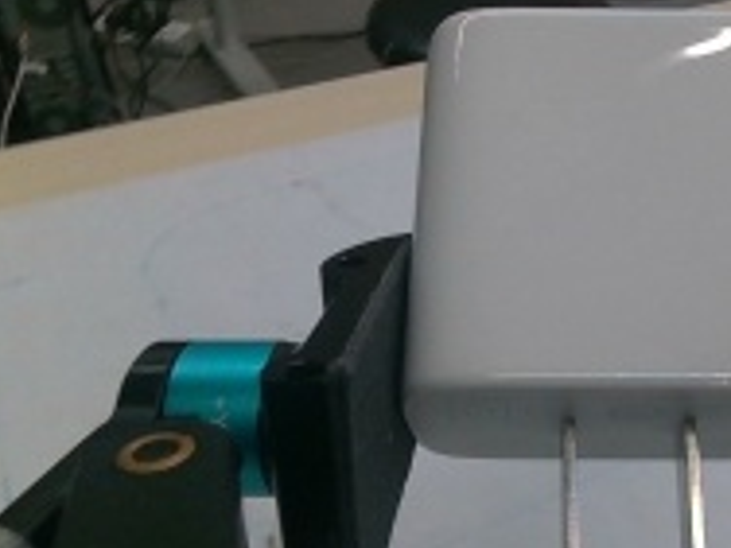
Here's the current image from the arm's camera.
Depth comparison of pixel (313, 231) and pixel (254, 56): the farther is pixel (254, 56).
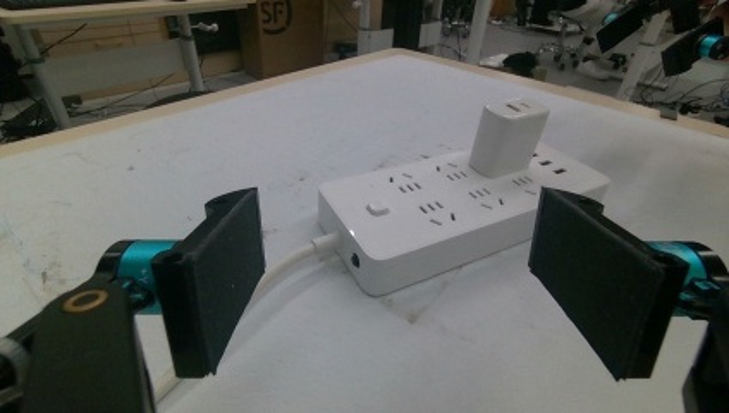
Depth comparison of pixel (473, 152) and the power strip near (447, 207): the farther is pixel (473, 152).
